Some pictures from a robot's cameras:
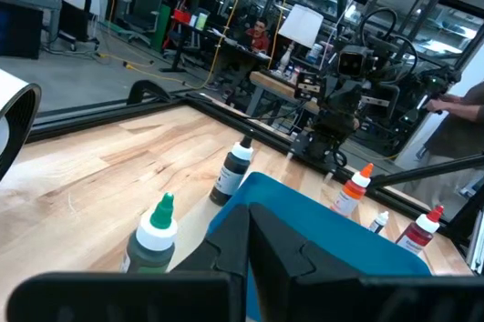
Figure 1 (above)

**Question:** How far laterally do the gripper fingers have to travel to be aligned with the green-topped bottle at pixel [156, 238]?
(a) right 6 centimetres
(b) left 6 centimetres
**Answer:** b

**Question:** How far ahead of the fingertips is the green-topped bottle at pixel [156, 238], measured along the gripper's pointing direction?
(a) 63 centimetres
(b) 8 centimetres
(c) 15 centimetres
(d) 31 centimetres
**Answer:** b

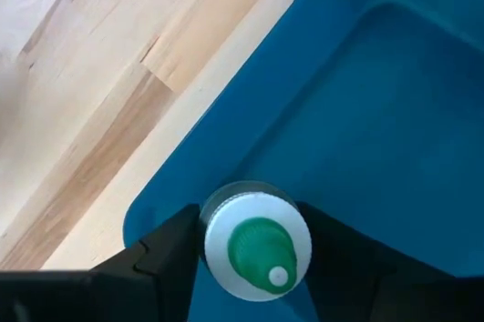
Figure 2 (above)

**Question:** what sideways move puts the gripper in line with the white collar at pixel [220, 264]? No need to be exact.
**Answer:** Left 1 centimetre

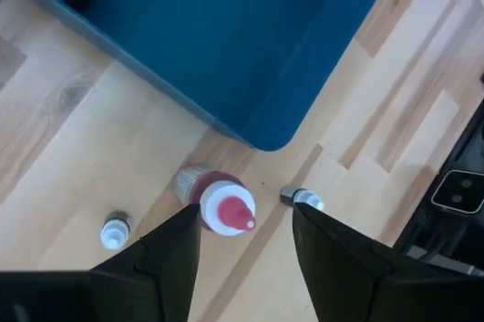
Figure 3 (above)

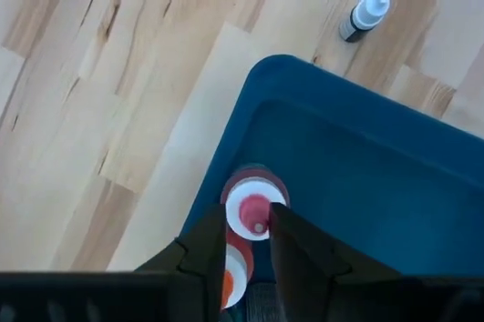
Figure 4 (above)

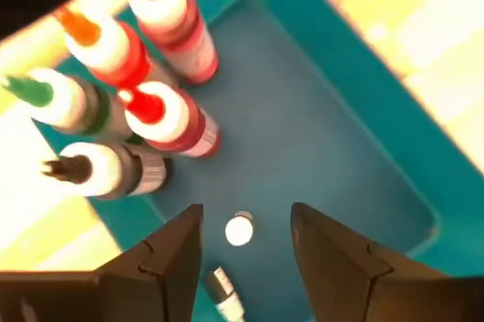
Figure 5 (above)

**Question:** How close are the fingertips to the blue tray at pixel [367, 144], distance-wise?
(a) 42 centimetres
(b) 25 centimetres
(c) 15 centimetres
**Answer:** c

